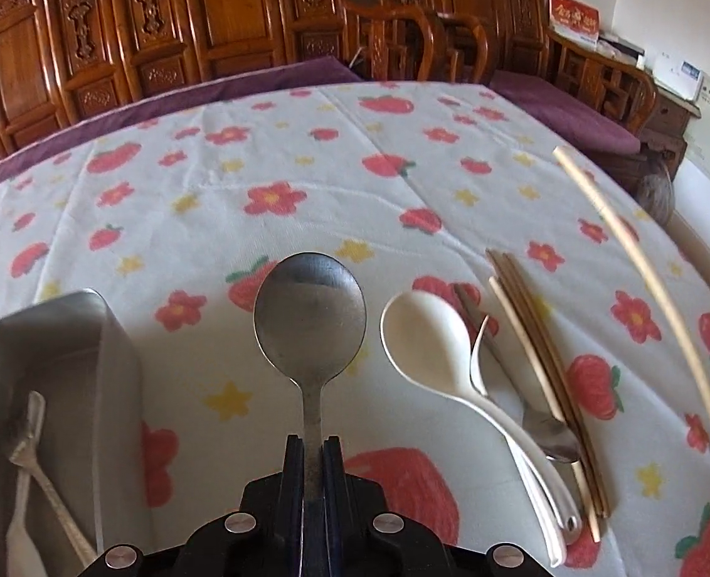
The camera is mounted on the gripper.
Please compare the metal tray near column 113, row 357 and the metal spoon near column 308, row 318 and say which is nearer to the camera. Reply in plain English. When the metal tray near column 113, row 357 and the metal spoon near column 308, row 318 are compared by distance to the camera, the closer is the metal spoon.
how far away is the white fork near column 477, row 370 from the camera in this shot
(Unit: m) Reply in plain English. The camera depth at the white fork near column 477, row 370 is 0.210 metres.
Which is the closer of the two, the tablecloth near column 251, row 164 or the white spoon near column 424, row 332? Reply in plain English. When the tablecloth near column 251, row 164 and the white spoon near column 424, row 332 are compared by distance to the camera, the closer is the white spoon.
